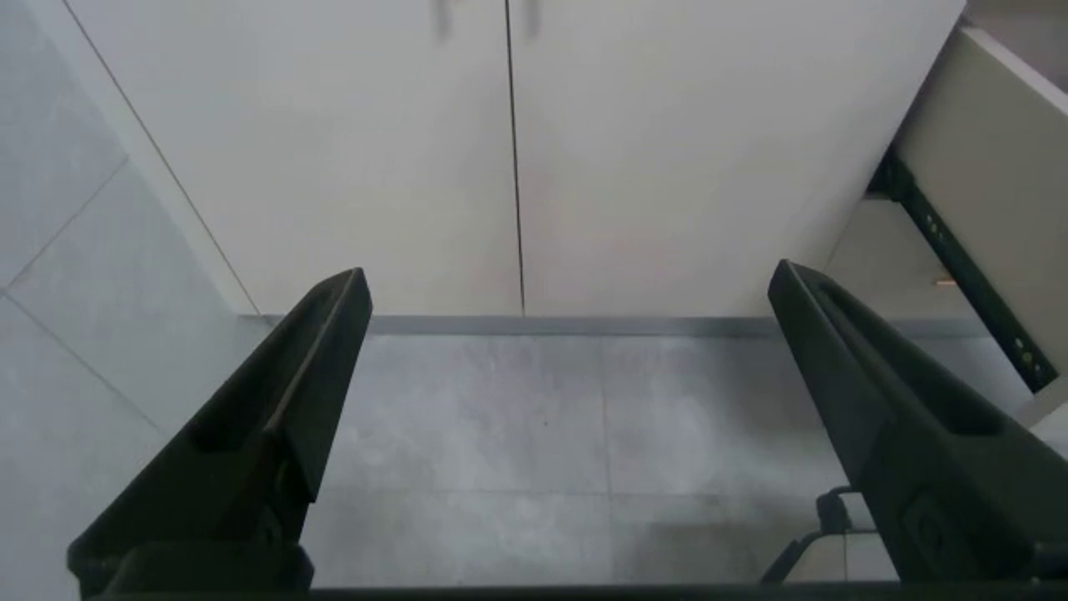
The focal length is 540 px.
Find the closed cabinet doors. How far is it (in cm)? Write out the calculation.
Position in the image: (499, 151)
Opposite edges: (149, 157), (513, 157)
Size in the image = 513 - 149 = 364 px
Real size ~ 41.4 cm
Depth = focal length * real size / size in the image = 540 * 41.4 / 364 = 61.4 cm
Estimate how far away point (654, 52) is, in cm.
49.8
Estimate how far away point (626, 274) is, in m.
0.733
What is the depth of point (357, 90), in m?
0.534
